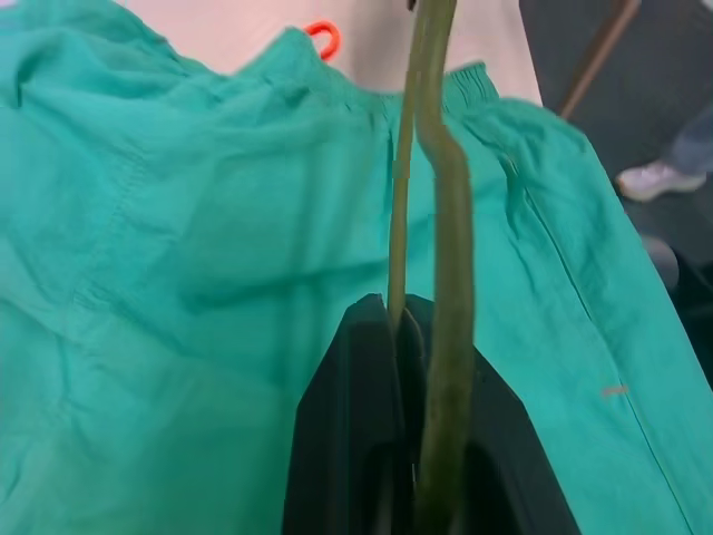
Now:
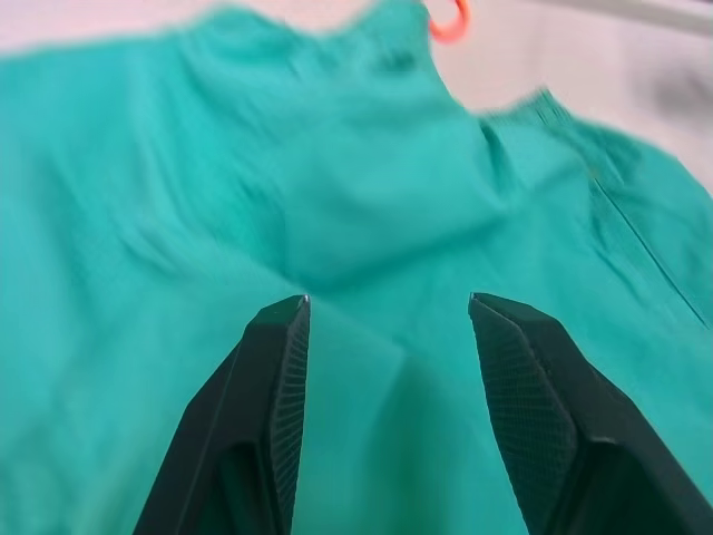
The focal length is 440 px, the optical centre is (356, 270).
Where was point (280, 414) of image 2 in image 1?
on the gripper
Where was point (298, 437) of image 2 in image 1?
on the gripper
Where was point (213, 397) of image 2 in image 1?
on the gripper
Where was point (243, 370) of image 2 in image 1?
on the gripper
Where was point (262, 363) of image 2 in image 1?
on the gripper
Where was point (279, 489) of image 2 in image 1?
on the gripper
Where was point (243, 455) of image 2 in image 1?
on the gripper
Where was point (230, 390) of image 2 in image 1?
on the gripper
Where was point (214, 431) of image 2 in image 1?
on the gripper
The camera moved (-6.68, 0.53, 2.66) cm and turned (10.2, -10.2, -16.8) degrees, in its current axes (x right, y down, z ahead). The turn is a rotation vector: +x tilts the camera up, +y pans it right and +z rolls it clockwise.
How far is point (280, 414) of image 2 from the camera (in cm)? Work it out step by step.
In image 1: it moves with the camera, so can't triangulate
Estimated depth ≈ 6.8 cm
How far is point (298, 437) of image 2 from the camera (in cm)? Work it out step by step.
In image 1: it moves with the camera, so can't triangulate
Estimated depth ≈ 8.1 cm
